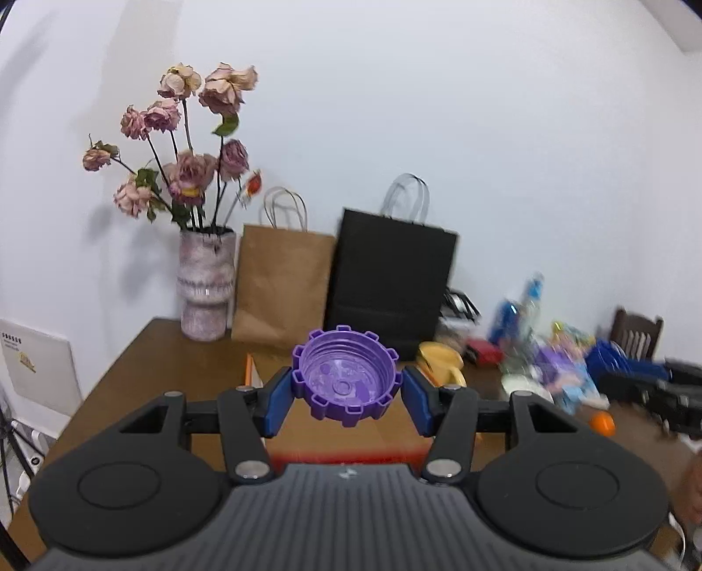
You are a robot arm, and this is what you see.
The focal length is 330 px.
farther from viewpoint the brown paper bag at (281, 288) vs the wooden table at (132, 374): The brown paper bag
the black paper bag at (391, 281) range from camera: 691mm
farthest of the orange at (602, 423) and the purple cap at (345, 379): The orange
